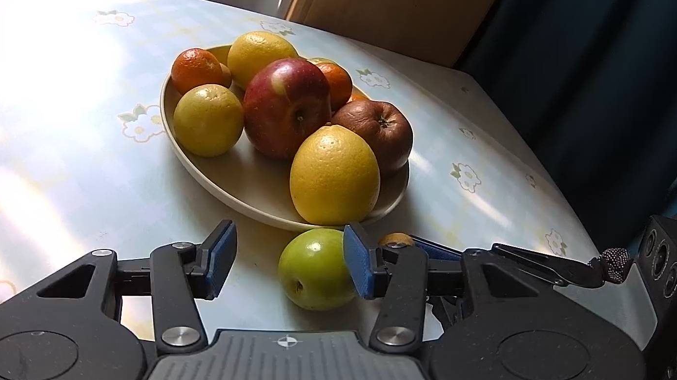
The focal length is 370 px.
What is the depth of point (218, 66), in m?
0.255
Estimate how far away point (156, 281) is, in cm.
8.2
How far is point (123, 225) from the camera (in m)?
0.188
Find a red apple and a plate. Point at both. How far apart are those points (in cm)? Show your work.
Red apple: pixel (288, 97), depth ≈ 22.6 cm
Plate: pixel (252, 183), depth ≈ 24.2 cm
Difference in the image plane ≈ 6.0 cm
Depth difference = 24.2 - 22.6 = 1.6 cm
Distance = sqrt(difference in the image plane^2 + depth difference^2) = sqrt(6.0^2 + 1.6^2) = 6.2 cm
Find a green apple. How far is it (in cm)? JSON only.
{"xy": [315, 277], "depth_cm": 17.0}
